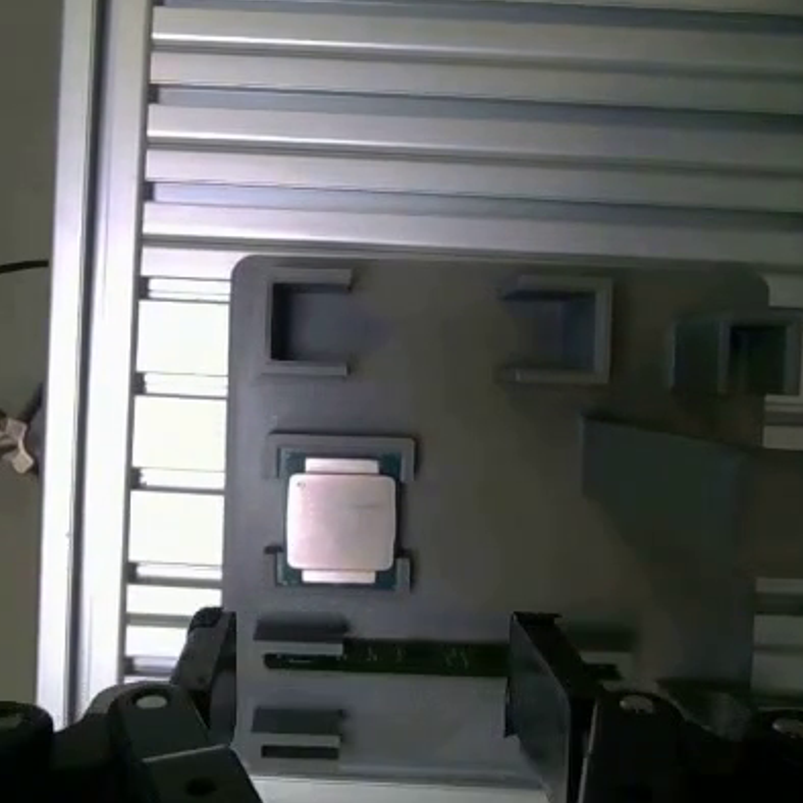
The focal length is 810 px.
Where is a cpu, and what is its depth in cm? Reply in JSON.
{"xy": [341, 522], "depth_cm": 31.3}
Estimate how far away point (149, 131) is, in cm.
33.0
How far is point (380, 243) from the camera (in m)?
0.330
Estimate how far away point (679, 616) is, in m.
0.327
